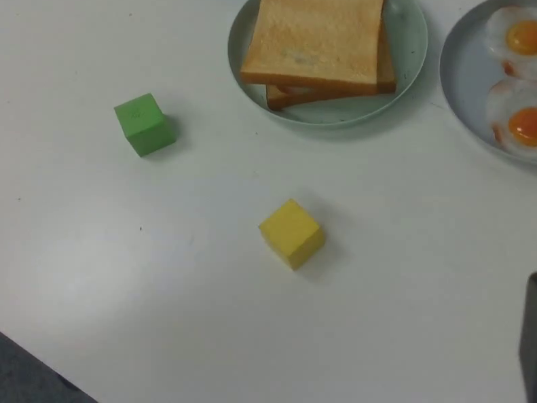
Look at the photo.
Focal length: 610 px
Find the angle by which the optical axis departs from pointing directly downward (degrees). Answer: 27
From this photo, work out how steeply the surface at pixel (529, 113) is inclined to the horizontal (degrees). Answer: 11
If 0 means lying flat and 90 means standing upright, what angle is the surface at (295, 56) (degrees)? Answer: 4
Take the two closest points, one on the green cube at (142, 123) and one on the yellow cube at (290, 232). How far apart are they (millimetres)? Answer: 131
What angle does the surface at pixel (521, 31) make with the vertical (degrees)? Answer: 83
